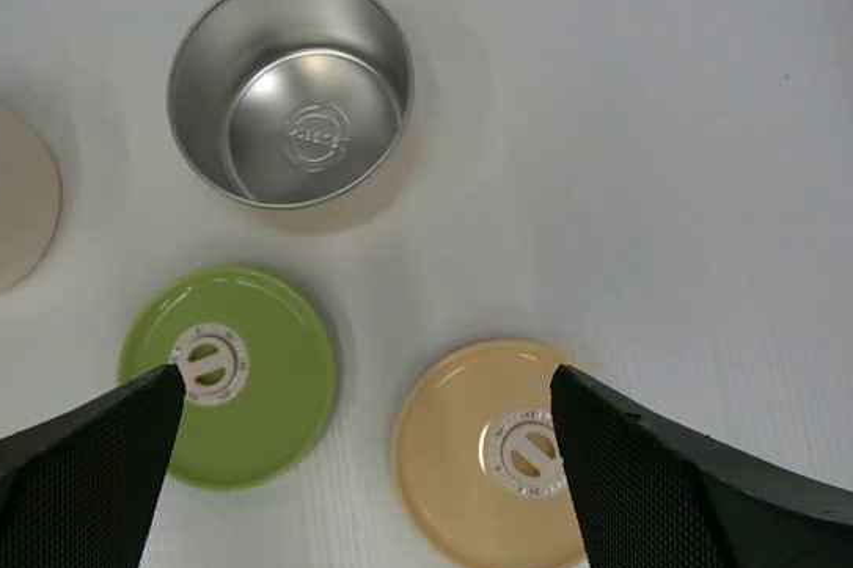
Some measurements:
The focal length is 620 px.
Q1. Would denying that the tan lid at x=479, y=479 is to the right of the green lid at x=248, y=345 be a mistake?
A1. Yes

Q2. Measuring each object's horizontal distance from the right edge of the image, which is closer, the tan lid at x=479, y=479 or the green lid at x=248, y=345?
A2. The tan lid

